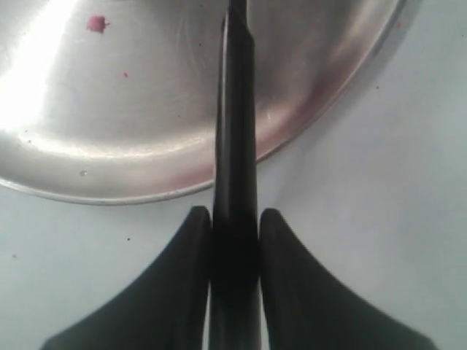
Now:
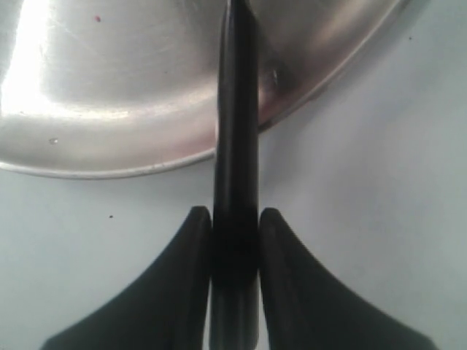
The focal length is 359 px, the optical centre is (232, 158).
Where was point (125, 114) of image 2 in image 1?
[145, 149]
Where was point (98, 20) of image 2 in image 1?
[126, 75]
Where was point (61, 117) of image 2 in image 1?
[90, 154]
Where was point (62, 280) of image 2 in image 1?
[82, 299]
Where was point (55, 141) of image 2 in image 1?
[85, 174]
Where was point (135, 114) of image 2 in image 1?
[153, 149]
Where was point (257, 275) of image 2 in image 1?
[258, 282]
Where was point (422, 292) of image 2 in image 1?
[404, 304]
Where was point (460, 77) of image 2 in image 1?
[422, 117]
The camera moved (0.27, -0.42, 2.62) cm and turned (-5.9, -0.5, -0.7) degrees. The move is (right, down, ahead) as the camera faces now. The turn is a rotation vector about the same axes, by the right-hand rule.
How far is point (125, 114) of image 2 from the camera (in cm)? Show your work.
Same point in image 1: (145, 149)
Lens distortion: small
Corrected for the turn = (145, 149) rotated by (5.9, 0.5, 0.7) degrees = (148, 111)
Parallax in x = 148 − 125 = 23 px
Pixels from centre = 148 − 232 = -84 px
Depth = (focal length × move right − pixels from centre × move ahead) / parallax = (359 × 0.27 − (-84) × 2.62) / 23 = (96.93 − (-220.08)) / 23 = 317.01 / 23 = 13.8 cm
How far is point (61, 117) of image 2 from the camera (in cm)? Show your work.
Same point in image 1: (90, 154)
Lens distortion: small
Corrected for the turn = (90, 154) rotated by (5.9, 0.5, 0.7) degrees = (93, 115)
Parallax in x = 93 − 61 = 32 px
Pixels from centre = 93 − 232 = -139 px
Depth = (focal length × move right − pixels from centre × move ahead) / parallax = (359 × 0.27 − (-139) × 2.62) / 32 = (96.93 − (-364.18)) / 32 = 461.11 / 32 = 14.4 cm
